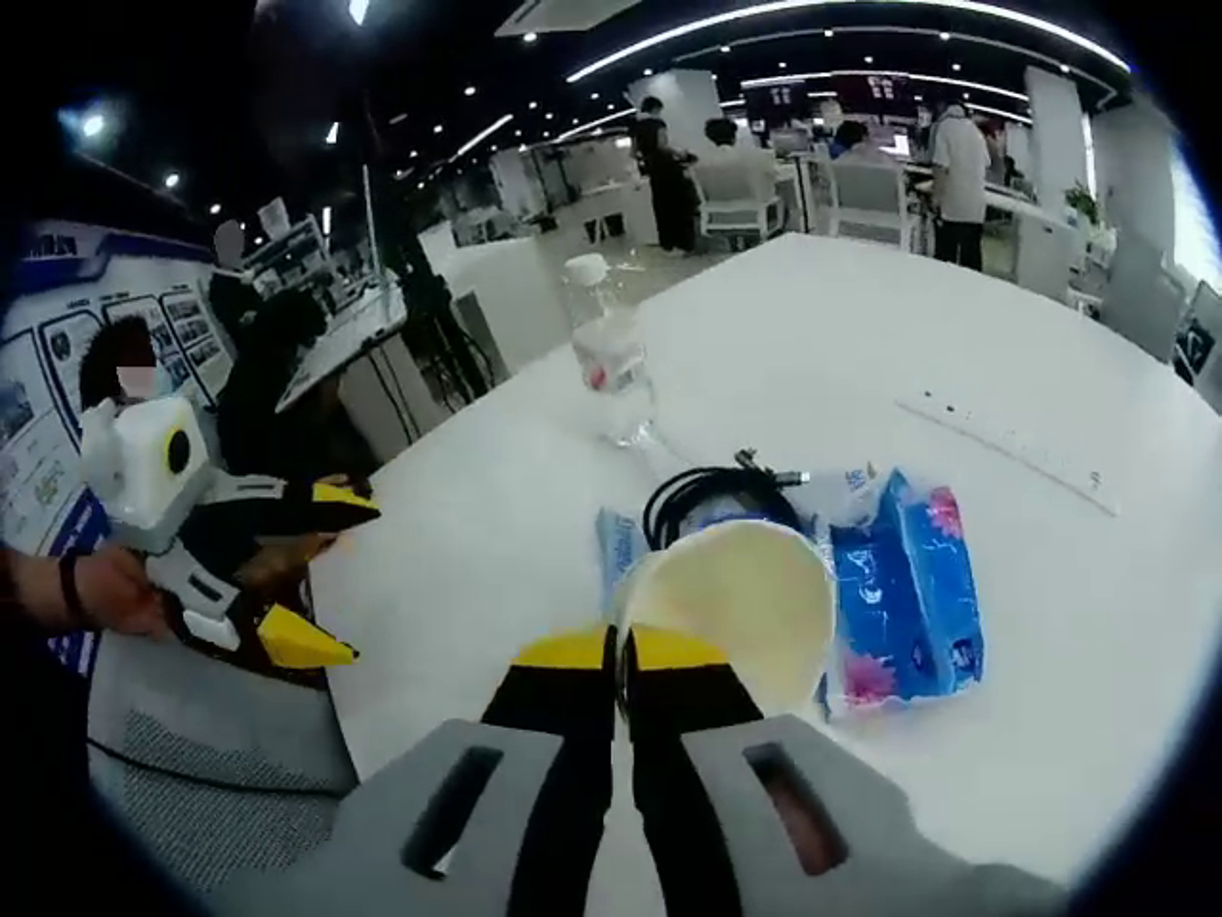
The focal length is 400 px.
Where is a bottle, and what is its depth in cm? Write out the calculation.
Pixel: (608, 344)
Endpoints: (576, 359), (643, 342)
Size in pixels = √((643 - 576)² + (359 - 342)²) = 69 px
True size ≈ 5.7 cm
Distance = focal length · true size / size in pixels = 400 · 5.7 / 69 = 33.0 cm
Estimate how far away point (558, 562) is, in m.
0.30
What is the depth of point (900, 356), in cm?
38.1
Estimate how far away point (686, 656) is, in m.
0.08
